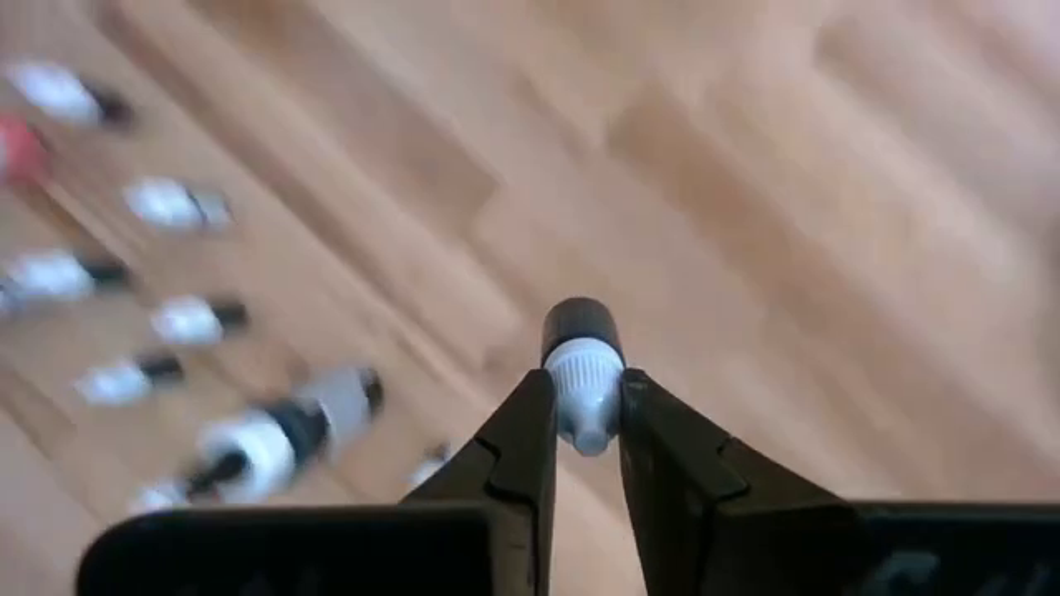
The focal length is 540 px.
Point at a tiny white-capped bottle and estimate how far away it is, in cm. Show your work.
Location: (178, 207)
Edge pixels: (173, 229), (182, 185)
Apparent size = sqrt((182 - 173)**2 + (229 - 185)**2) = 45 px
Actual size ~ 2.2 cm
Depth = focal length * actual size / apparent size = 540 * 2.2 / 45 = 26.4 cm
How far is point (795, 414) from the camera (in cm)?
25.9
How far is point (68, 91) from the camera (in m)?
0.25
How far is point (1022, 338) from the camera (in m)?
0.24
